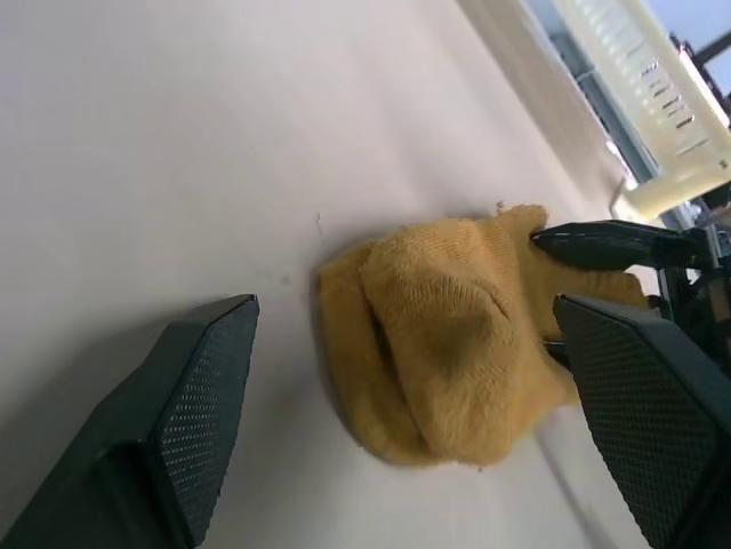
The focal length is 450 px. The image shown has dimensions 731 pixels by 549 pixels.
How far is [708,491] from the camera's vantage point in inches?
2.30

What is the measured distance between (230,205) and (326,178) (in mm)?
36

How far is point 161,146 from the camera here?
10.0 centimetres

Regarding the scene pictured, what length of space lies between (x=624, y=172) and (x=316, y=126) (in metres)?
0.421

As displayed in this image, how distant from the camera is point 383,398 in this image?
109 mm

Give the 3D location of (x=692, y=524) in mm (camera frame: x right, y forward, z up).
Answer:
(44, 61, -34)

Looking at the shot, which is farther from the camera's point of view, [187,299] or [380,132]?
[380,132]

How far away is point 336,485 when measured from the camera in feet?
0.311

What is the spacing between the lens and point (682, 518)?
0.062 m

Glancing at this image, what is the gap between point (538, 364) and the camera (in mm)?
156

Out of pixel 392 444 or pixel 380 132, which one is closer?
pixel 392 444

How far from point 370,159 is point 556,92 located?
328mm

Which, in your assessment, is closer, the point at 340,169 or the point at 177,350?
the point at 177,350

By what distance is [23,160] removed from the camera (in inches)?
3.12

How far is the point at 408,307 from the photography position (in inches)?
4.43

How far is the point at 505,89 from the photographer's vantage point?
0.992ft

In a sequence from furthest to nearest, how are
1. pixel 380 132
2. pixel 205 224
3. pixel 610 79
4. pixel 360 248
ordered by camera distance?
pixel 610 79 → pixel 380 132 → pixel 360 248 → pixel 205 224

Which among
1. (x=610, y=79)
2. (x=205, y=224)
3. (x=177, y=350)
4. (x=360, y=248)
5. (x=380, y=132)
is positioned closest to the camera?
(x=177, y=350)

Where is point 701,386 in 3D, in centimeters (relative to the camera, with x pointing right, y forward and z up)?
(4.6, 6.2, -1.5)

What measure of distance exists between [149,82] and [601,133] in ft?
1.542

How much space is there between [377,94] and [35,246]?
13.7 centimetres

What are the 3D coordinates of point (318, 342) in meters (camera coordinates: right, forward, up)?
(-0.012, 0.107, -0.016)

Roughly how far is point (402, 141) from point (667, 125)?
0.945 feet
